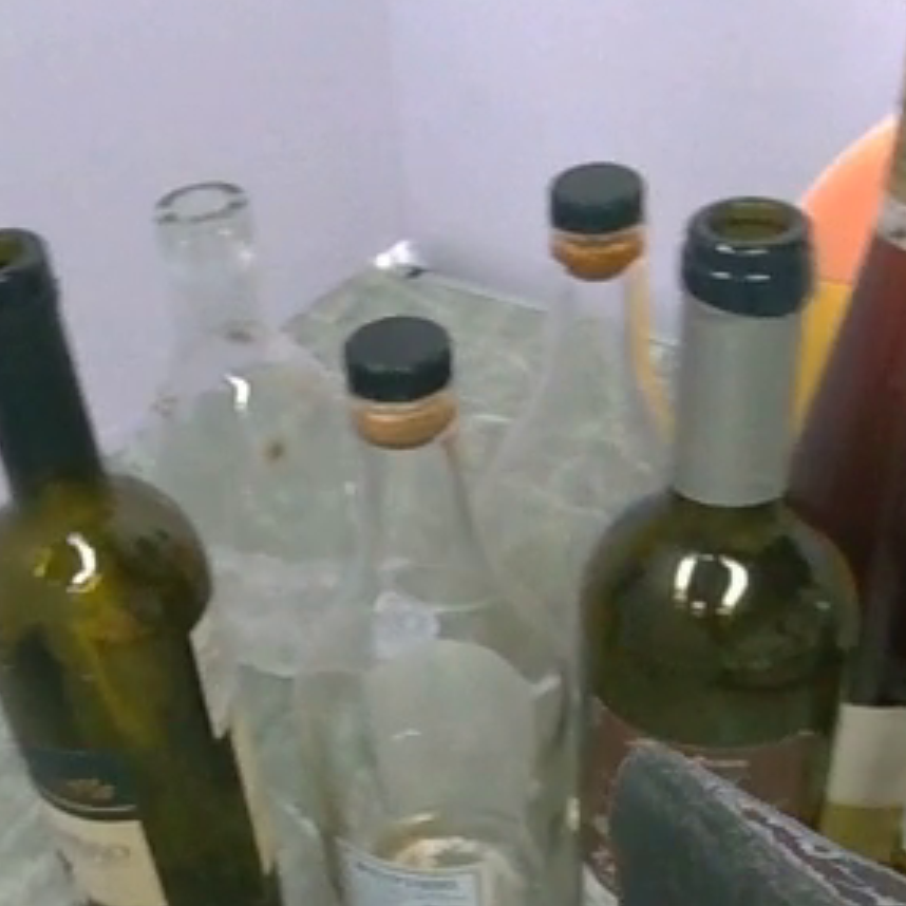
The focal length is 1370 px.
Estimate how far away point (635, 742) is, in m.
0.371
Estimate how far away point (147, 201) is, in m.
0.761
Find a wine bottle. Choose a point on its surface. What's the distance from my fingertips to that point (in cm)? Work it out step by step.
Where the fingertips would meet: at (209, 764), depth ≈ 14.9 cm
Wine bottle: at (720, 603), depth ≈ 34.5 cm
Forward = object depth - fingertip depth = 34.5 - 14.9 = 19.6 cm
Right of the fingertips ≈ 12.1 cm
Down from the fingertips ≈ -1.8 cm
Distance = sqrt(forward^2 + right^2 + down^2) = sqrt(19.6^2 + 12.1^2 + (-1.8)^2) = 23.1 cm
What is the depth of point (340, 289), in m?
0.906
